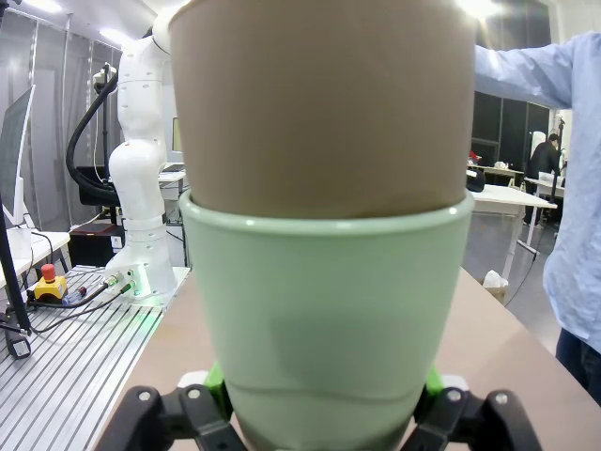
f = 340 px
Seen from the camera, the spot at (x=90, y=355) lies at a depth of 564 mm.
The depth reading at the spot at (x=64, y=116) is 3522 mm.
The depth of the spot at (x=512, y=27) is 4930 mm.
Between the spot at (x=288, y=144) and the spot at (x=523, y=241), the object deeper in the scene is the spot at (x=523, y=241).
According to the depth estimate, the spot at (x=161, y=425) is 85 mm from the camera.
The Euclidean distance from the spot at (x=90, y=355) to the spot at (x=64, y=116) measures 4438 mm.
